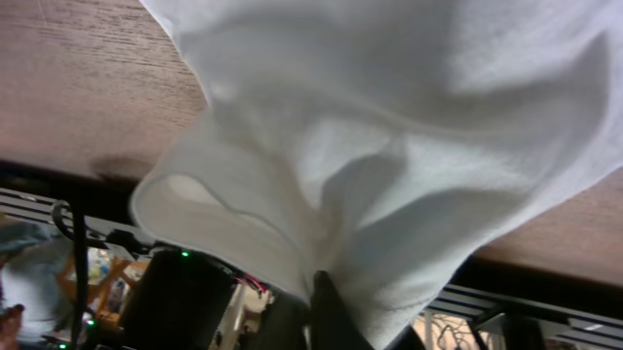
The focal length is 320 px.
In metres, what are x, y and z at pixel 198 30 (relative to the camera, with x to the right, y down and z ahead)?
(-0.047, -0.059, 0.128)

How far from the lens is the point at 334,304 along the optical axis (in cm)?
7.1

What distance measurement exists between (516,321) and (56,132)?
341 mm

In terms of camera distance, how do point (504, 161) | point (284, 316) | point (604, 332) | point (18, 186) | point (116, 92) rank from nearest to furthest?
point (284, 316) → point (504, 161) → point (116, 92) → point (604, 332) → point (18, 186)

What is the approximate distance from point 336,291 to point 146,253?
23.8 centimetres

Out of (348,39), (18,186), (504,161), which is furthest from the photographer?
(18,186)

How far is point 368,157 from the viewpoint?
0.496 ft

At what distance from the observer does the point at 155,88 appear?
15.8cm

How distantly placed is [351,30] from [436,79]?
1.51 inches

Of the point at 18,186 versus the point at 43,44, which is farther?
the point at 18,186

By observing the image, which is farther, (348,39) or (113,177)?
(113,177)

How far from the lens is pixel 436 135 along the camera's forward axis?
0.457ft

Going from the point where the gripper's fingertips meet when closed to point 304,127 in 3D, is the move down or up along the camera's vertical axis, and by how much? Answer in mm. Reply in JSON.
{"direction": "up", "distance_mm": 56}

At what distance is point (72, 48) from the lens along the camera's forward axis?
14.9cm

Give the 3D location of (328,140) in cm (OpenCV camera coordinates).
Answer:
(0.7, -1.7, 15.0)

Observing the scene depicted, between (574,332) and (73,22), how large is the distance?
0.357 metres

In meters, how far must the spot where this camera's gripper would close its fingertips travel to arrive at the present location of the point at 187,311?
0.140

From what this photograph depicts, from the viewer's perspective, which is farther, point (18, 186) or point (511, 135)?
point (18, 186)

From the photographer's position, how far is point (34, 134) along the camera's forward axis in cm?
21.4

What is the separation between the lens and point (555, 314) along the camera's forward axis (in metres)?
0.214

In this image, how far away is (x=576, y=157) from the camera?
0.438ft

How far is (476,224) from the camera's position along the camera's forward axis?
163mm

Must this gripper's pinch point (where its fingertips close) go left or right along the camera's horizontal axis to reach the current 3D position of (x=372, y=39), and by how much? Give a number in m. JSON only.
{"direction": "right", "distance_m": 0.023}

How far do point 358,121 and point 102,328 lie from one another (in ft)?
0.598

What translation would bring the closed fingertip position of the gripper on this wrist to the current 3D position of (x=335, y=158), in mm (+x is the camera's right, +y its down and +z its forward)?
(12, -42, 59)

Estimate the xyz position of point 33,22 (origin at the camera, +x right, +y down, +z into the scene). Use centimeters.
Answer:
(-12.7, -7.0, 14.3)

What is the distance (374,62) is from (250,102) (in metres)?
0.058
